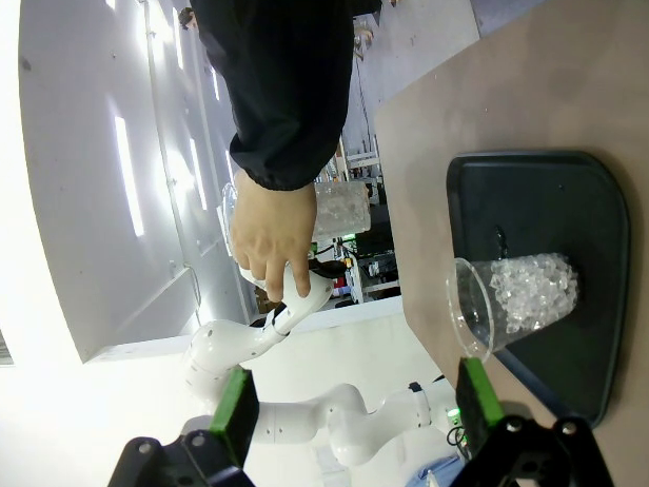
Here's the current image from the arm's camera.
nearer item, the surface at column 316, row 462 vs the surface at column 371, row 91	The surface at column 316, row 462
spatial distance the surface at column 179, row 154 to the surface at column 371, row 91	7.8 ft
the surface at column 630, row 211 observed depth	0.7 ft
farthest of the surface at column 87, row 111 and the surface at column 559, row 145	The surface at column 87, row 111
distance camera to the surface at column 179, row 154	13.9 ft
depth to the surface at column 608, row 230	0.8 ft
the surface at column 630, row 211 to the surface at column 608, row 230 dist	0.1 ft
